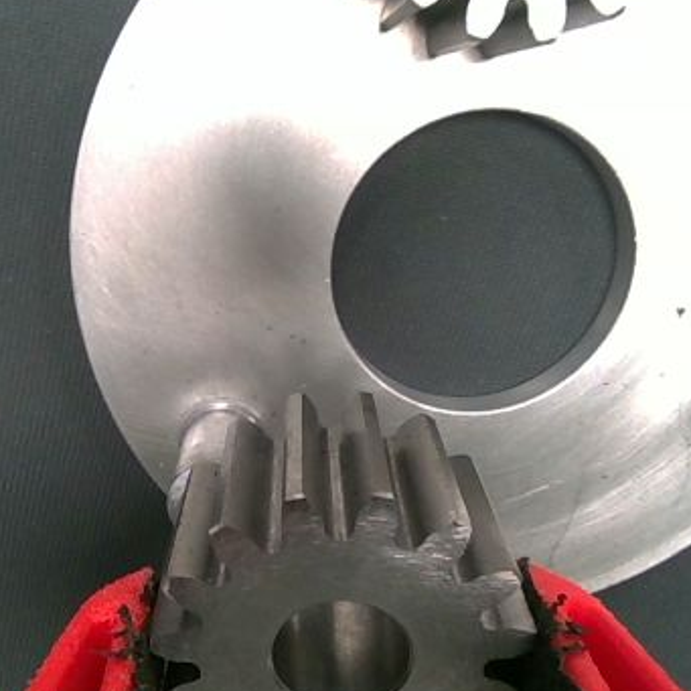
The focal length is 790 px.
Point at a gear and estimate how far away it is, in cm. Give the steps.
Pixel: (341, 598)
Edge pixels: (172, 551), (531, 636)
Span in the image = √((531 - 172)² + (636 - 551)²) = 369 px
True span ≈ 3.9 cm
Distance = focal length · true span / span in the image = 790 · 3.9 / 369 = 8.3 cm
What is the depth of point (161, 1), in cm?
11.6
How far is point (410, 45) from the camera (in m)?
0.118
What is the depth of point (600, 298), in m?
0.138
